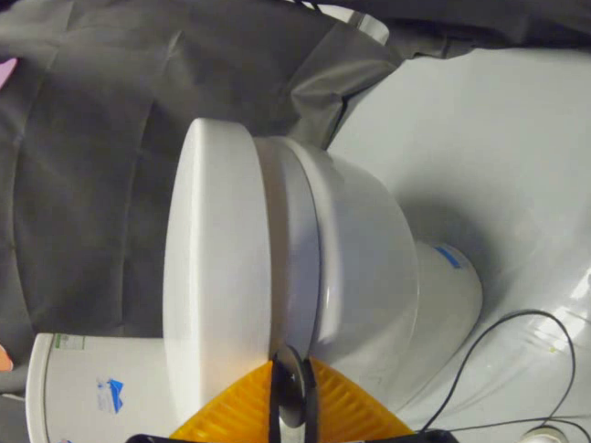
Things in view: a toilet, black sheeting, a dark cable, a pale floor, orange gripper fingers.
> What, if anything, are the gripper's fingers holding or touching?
The gripper appears to be at the edge of the toilet's lid or seat.
> Need the closer of the white floor at x=523, y=188 and the black cloth wall at x=94, y=188 to the camera.
white floor
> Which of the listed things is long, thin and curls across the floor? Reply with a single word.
Cable
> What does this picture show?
A gripper with orange fingers is in front of a white toilet, with a pale floor and black sheeting around it.
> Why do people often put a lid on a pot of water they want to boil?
The lid traps heat, so the water boils sooner.
> Give an estimate of the distance between the white tank at x=85, y=398 and the black cloth wall at x=94, y=188. In centimeters, please. Digits only.
74.0
> How far is the white tank at x=85, y=398 from me, looking through this camera? In centimeters, please. Digits only.
30.6
